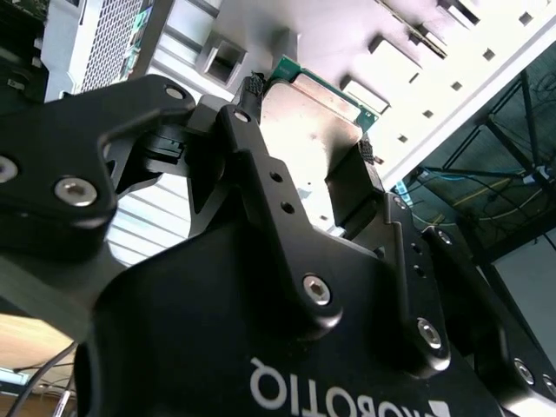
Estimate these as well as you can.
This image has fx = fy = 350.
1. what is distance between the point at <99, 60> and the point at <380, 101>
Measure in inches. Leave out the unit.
11
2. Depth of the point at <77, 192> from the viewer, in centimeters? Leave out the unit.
6
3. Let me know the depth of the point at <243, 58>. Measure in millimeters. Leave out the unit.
335
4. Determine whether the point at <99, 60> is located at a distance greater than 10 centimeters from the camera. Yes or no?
Yes.
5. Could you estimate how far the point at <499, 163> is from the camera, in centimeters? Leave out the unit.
139
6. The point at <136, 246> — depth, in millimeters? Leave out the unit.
569
